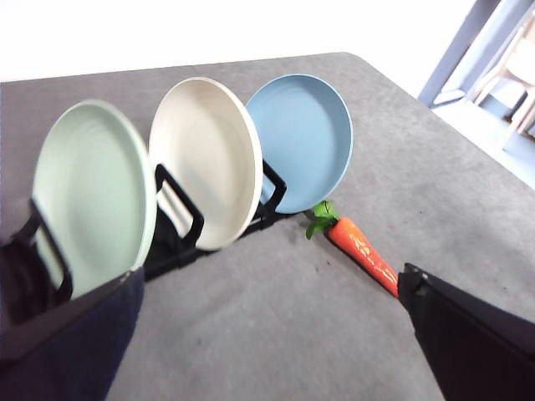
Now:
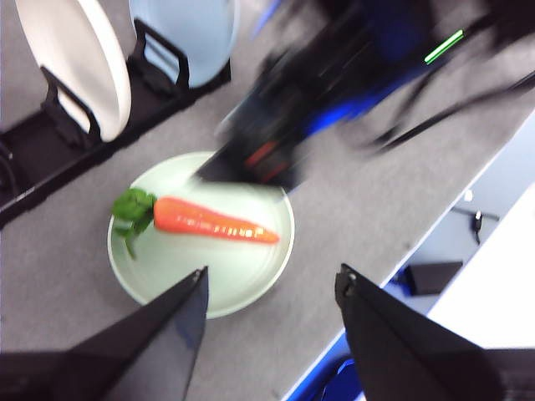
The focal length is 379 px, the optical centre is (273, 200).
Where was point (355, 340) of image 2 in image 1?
on the gripper
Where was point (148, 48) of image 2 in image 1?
hidden
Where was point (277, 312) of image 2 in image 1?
out of view
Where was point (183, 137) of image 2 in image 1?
[260, 256]
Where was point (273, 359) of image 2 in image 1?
out of view
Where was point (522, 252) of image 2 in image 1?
out of view
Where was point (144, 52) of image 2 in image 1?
hidden
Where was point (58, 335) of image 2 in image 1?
out of view
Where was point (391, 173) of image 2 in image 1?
hidden
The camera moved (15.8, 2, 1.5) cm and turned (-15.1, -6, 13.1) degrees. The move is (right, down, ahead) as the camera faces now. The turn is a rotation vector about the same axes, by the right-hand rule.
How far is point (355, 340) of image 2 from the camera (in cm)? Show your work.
In image 1: it moves with the camera, so can't triangulate
Depth ≈ 11.3 cm
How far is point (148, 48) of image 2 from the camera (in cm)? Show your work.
In image 1: hidden, so can't triangulate
Depth ≈ 53.5 cm
